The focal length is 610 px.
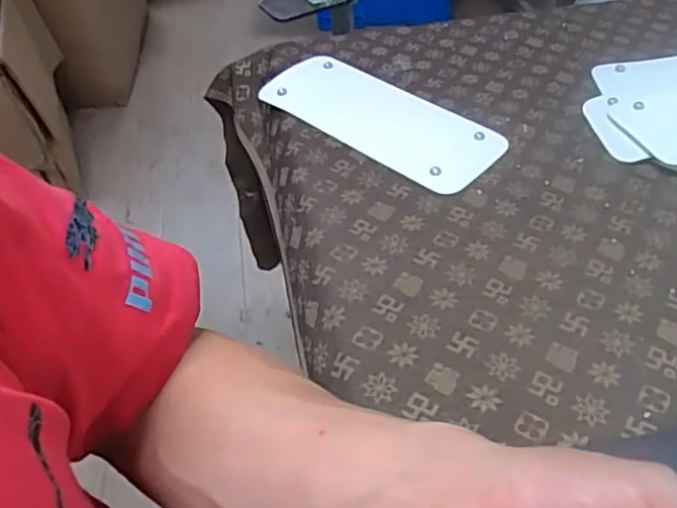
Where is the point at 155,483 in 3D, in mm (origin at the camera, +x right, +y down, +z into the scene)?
(-93, 117, 344)

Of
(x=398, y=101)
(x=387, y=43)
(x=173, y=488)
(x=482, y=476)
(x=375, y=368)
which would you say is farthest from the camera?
(x=387, y=43)

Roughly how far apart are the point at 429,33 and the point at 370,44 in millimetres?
89

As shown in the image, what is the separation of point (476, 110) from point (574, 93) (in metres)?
0.13

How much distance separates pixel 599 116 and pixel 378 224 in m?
0.30

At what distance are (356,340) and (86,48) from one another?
1587mm

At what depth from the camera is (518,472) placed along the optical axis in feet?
0.82

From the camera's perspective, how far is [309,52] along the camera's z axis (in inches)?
31.00

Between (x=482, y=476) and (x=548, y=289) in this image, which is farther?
(x=548, y=289)

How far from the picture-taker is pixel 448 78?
0.74m

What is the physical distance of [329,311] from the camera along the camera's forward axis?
513mm

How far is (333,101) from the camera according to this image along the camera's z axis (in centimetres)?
71.8

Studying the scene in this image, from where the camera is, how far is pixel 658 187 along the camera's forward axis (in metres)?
0.58

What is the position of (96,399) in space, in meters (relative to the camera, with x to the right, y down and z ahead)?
(-0.106, 0.063, 0.294)

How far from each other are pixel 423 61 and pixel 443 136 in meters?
0.17

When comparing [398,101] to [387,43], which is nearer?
[398,101]

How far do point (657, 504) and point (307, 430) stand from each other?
0.510 ft

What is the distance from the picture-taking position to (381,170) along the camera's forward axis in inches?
24.70

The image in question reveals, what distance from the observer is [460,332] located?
0.49 m

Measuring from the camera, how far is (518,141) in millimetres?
647

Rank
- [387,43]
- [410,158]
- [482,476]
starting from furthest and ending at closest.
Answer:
[387,43] > [410,158] > [482,476]

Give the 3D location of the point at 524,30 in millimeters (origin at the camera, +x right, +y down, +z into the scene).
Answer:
(261, -311, 810)

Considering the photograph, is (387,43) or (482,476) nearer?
(482,476)
